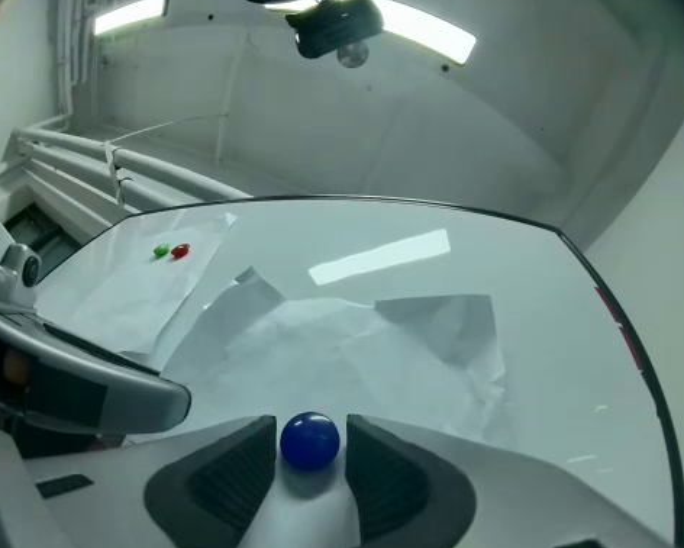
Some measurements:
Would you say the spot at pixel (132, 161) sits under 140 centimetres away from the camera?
yes
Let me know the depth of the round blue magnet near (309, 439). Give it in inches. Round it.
That's 4 inches.
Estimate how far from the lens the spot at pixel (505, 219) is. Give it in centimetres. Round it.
35 centimetres or so.
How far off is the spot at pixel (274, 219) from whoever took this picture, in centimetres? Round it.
About 35 centimetres from the camera.
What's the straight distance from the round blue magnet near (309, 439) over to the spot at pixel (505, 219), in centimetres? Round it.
Straight line: 44 centimetres.
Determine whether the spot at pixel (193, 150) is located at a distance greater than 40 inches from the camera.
yes
